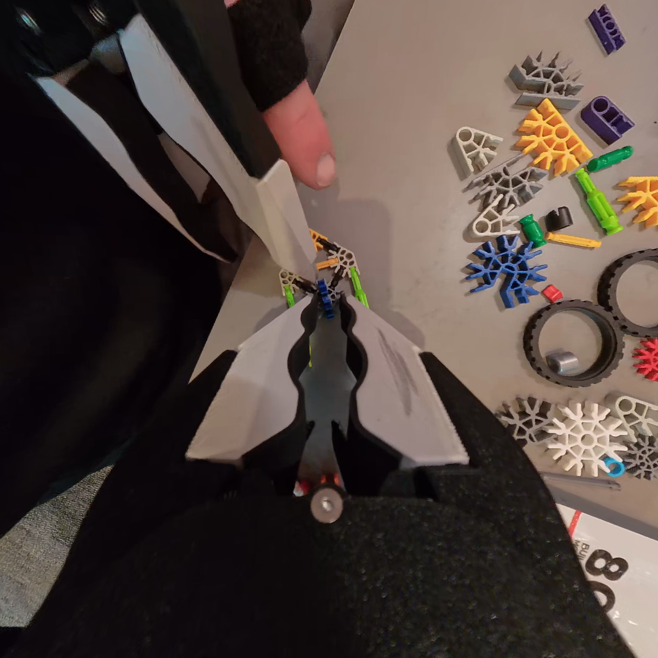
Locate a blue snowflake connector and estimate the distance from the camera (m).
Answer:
(505,270), 0.144 m

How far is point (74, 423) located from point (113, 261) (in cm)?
10.1

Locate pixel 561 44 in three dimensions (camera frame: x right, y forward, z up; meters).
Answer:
(0.122, 0.145, 0.149)

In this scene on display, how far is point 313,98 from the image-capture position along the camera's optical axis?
0.094m

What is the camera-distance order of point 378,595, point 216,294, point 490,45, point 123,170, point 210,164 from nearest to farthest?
point 378,595 < point 210,164 < point 123,170 < point 490,45 < point 216,294

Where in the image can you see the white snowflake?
(584, 438)

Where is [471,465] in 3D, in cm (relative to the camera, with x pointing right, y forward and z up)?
(3.2, 6.3, -3.1)

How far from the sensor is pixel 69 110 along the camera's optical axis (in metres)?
0.104

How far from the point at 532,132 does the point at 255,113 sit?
0.496 feet

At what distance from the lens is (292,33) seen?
0.079 m

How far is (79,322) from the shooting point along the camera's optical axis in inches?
6.29

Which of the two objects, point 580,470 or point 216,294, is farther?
point 216,294

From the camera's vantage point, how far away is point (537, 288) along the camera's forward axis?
148mm

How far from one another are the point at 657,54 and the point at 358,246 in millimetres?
178

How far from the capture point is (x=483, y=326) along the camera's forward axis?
5.94 inches

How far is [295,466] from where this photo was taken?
0.512 ft

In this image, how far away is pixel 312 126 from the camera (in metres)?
0.097

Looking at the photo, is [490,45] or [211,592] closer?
[211,592]
